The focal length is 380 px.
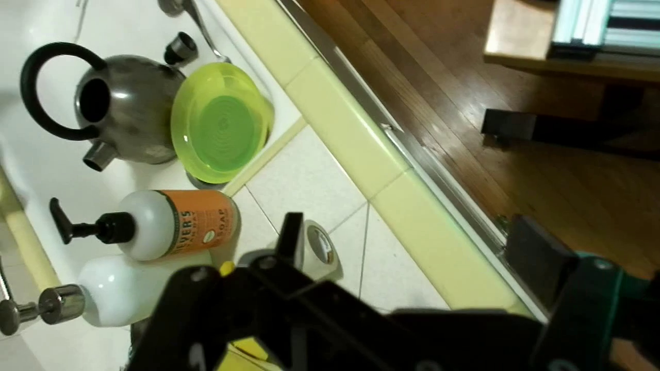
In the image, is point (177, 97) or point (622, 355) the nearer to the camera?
point (177, 97)

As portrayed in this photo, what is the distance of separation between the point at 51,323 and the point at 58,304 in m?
0.017

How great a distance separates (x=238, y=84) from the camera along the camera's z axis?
590 mm

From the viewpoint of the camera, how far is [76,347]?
0.538 metres

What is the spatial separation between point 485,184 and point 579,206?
0.264 metres

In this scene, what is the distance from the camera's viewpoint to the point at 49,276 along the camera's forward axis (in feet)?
1.964

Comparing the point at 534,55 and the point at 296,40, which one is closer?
the point at 534,55

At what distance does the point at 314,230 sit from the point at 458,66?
105.4 cm

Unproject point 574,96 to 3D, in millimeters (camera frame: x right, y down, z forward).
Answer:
(716, -267, 1121)

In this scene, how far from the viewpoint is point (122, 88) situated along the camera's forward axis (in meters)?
0.591

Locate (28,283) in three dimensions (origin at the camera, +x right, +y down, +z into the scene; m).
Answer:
(-0.471, 0.150, 0.587)

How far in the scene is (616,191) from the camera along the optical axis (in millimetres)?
1082

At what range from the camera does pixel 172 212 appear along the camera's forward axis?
14.07 inches

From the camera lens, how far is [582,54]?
0.335 meters

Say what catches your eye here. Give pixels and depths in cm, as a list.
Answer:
- kettle (142, 113): 60.8 cm
- soap bottle (198, 222): 38.4 cm
- tape roll (315, 263): 36.4 cm
- green bowl (227, 131): 60.9 cm
- white bottle (139, 288): 36.1 cm
- wood floor (438, 93): 127.0 cm

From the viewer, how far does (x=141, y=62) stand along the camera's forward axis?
628 millimetres

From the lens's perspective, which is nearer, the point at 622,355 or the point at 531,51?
the point at 531,51

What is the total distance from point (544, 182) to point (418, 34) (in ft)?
2.081
